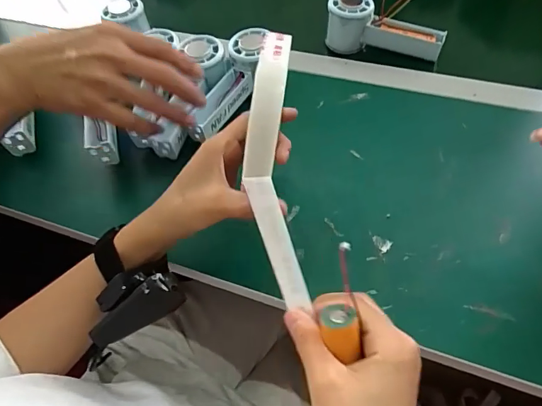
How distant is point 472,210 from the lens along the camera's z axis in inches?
14.79

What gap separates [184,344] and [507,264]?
358 mm

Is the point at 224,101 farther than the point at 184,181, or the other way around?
the point at 224,101

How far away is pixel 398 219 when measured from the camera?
0.376 meters

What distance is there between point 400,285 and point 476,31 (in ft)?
2.119

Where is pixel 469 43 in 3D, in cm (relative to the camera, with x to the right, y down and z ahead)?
(39.5, -31.8, 78.2)

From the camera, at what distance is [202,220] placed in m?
0.290

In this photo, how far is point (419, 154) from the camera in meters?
0.419

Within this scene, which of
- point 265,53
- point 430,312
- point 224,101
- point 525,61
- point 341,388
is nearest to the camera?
point 341,388

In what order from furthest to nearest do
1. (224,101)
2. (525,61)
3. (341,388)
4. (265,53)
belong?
(525,61) > (224,101) > (265,53) > (341,388)

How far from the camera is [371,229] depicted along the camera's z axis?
37.2cm

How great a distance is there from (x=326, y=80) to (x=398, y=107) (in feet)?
0.326

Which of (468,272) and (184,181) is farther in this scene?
(468,272)

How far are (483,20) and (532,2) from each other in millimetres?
82

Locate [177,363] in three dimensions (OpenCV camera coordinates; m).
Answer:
(-0.104, 0.179, 0.445)

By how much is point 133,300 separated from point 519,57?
32.58 inches

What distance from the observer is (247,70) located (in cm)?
46.0

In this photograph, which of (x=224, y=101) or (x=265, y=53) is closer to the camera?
(x=265, y=53)

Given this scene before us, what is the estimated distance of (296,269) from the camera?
0.258 metres

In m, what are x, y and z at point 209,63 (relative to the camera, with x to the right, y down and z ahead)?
(-0.070, -0.159, 0.457)

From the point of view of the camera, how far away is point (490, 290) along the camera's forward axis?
328 millimetres

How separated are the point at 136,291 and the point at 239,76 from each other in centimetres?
28.4

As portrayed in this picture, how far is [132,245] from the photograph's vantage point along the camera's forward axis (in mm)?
312
